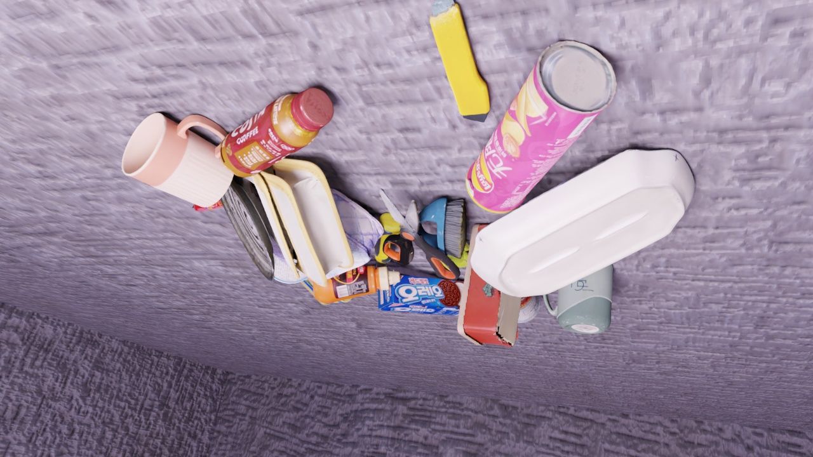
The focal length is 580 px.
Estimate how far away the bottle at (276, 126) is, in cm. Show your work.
Edges: (226, 166), (328, 95)
Actual size parallel to the image plane: about 13.7 cm
Apparent size = sqrt((328 - 226)^2 + (166 - 95)^2) = 124 px
Depth = focal length * actual size / apparent size = 580 * 13.7 / 124 = 64.1 cm
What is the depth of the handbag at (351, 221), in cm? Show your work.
Edges: (278, 281), (366, 210)
Actual size parallel to the image plane: about 17.3 cm
Apparent size = sqrt((366 - 278)^2 + (281 - 210)^2) = 113 px
Depth = focal length * actual size / apparent size = 580 * 17.3 / 113 = 88.8 cm
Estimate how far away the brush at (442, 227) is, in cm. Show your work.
Edges: (447, 196), (448, 255)
Actual size parallel to the image plane: about 8.3 cm
Apparent size = sqrt((448 - 447)^2 + (255 - 196)^2) = 59 px
Depth = focal length * actual size / apparent size = 580 * 8.3 / 59 = 81.6 cm
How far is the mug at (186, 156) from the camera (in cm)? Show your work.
Edges: (131, 136), (226, 192)
Actual size parallel to the image plane: about 13.6 cm
Apparent size = sqrt((226 - 131)^2 + (192 - 136)^2) = 110 px
Depth = focal length * actual size / apparent size = 580 * 13.6 / 110 = 71.7 cm
